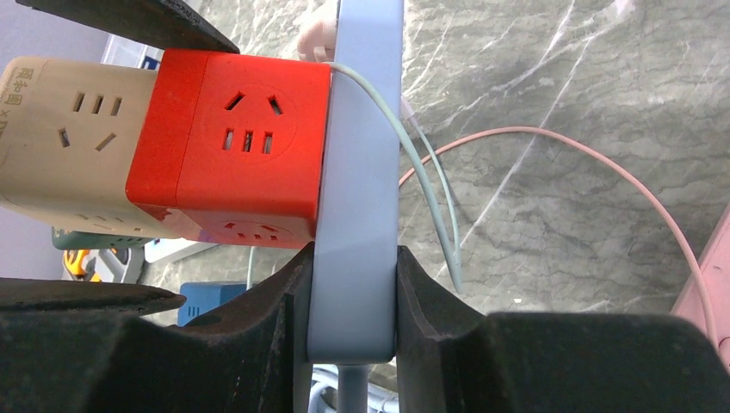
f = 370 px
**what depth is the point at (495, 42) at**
Somewhere near 25.4 cm.

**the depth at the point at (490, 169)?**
The point at (490, 169) sits about 24.5 cm away.

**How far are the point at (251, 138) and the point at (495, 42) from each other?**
I get 20.2 cm.

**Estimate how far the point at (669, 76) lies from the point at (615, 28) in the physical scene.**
Estimated: 4.1 cm.

